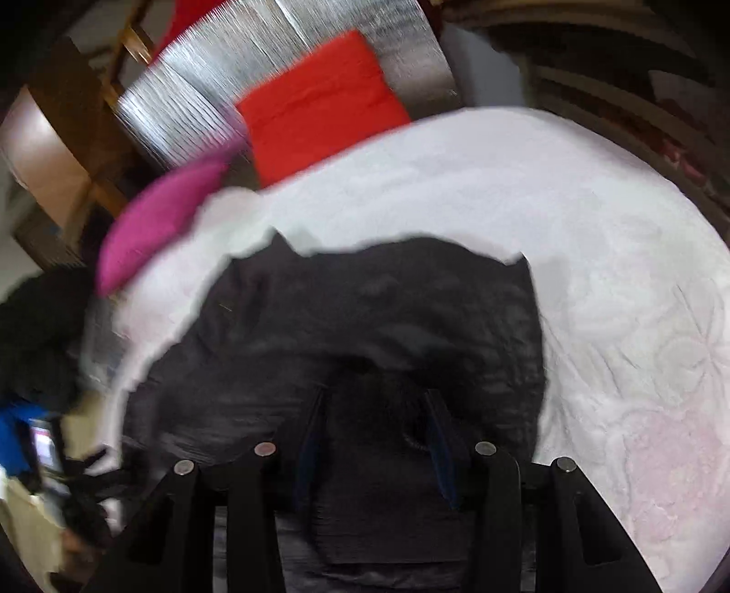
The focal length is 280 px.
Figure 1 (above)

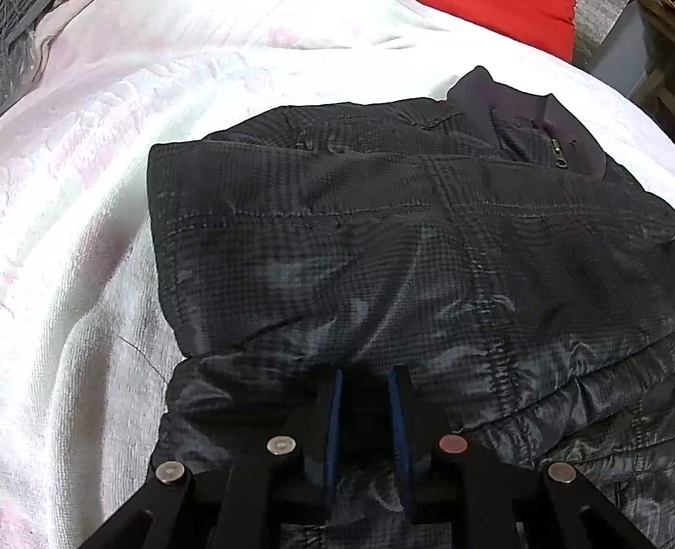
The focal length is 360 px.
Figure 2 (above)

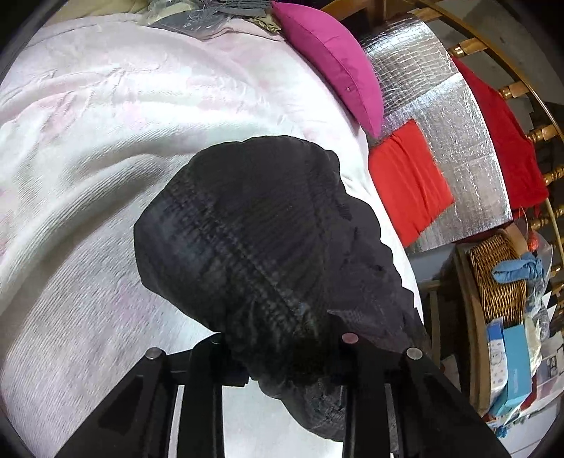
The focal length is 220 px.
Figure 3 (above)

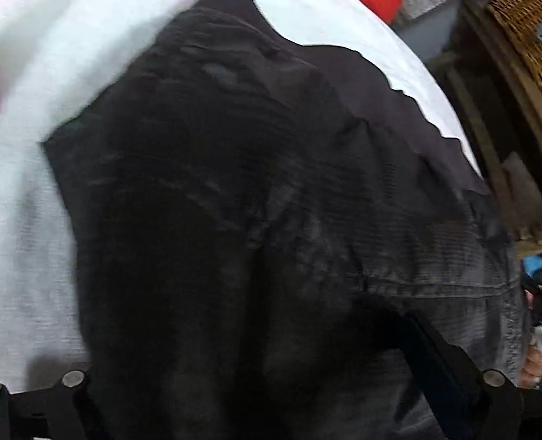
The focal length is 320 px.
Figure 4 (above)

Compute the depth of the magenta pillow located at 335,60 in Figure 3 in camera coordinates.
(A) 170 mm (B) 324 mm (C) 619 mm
(B) 324 mm
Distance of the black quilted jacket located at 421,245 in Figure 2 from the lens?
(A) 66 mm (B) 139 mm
(B) 139 mm
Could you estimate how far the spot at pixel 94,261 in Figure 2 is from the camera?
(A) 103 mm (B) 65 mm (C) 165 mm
(C) 165 mm
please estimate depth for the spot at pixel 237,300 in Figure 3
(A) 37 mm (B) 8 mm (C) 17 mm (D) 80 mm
(D) 80 mm
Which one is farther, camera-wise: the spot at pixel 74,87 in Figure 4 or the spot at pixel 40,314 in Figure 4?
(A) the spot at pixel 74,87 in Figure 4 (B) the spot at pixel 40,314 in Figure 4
(A) the spot at pixel 74,87 in Figure 4
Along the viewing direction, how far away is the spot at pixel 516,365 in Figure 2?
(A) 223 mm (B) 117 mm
(B) 117 mm
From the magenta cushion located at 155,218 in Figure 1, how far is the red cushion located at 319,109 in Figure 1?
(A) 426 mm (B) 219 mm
(A) 426 mm
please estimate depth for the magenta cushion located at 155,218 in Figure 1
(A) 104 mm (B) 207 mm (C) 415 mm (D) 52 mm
(C) 415 mm
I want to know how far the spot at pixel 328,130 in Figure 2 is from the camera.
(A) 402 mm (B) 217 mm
(B) 217 mm
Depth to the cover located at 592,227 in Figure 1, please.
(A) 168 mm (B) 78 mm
(A) 168 mm
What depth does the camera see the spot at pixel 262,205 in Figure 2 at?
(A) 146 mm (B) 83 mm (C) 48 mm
(A) 146 mm
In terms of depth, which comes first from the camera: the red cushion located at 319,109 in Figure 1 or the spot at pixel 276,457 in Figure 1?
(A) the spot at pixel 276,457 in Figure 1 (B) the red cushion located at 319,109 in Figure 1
(A) the spot at pixel 276,457 in Figure 1
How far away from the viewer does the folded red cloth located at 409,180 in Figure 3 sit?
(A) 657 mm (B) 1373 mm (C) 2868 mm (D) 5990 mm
(A) 657 mm
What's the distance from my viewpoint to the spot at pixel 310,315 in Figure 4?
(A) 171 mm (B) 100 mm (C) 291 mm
(B) 100 mm
